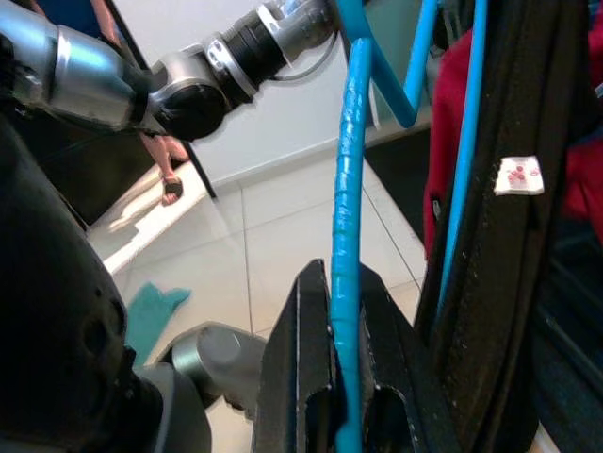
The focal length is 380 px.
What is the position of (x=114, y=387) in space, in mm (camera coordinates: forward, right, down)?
(295, -141, 133)

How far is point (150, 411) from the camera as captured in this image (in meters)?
0.337

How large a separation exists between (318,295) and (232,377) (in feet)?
1.301

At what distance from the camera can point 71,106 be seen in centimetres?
30.7

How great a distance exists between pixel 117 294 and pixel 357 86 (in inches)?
12.46

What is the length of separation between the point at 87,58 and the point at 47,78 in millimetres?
33

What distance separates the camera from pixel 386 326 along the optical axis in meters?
0.077

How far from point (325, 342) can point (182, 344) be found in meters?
0.417

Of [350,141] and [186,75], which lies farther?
[186,75]

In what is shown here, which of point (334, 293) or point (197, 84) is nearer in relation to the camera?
point (334, 293)

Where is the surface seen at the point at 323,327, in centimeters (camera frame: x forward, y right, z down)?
(7.4, 0.6, 2.2)

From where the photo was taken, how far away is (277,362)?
0.069 meters

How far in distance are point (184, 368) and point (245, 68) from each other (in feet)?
1.068

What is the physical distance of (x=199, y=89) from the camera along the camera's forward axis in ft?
1.066

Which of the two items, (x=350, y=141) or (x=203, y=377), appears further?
(x=203, y=377)

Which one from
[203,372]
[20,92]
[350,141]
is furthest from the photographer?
[203,372]

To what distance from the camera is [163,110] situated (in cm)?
32.9

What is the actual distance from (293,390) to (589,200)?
0.567 meters

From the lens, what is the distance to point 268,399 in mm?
64

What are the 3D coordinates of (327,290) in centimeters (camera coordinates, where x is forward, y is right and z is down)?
(8.4, 0.7, 1.6)

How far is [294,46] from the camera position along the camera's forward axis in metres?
0.332

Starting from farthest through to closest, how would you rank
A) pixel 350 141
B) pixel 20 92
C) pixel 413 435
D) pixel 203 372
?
pixel 203 372 > pixel 20 92 > pixel 350 141 > pixel 413 435

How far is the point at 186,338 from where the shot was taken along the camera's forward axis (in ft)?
1.481
